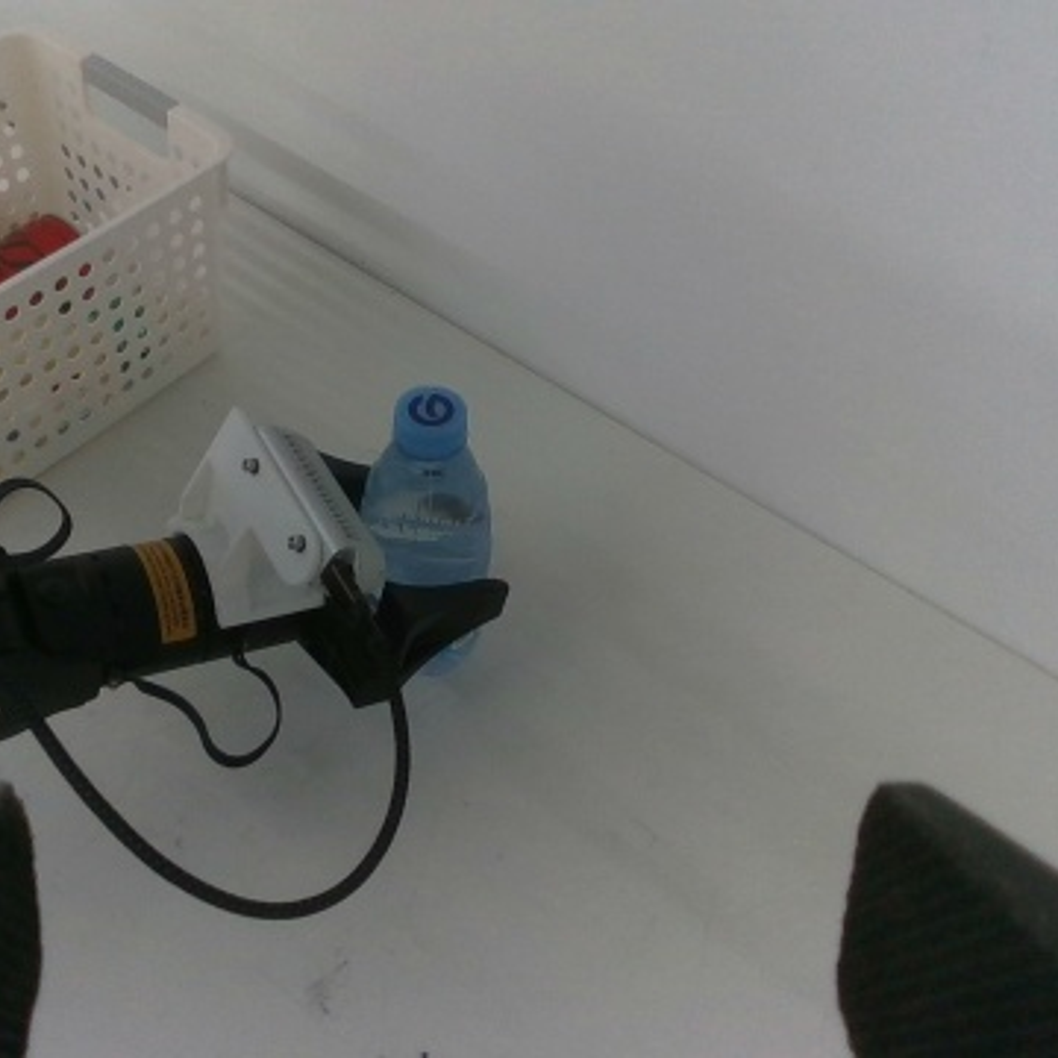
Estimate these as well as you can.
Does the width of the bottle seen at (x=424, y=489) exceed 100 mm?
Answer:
No
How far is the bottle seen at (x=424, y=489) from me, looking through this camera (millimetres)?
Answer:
About 569 mm
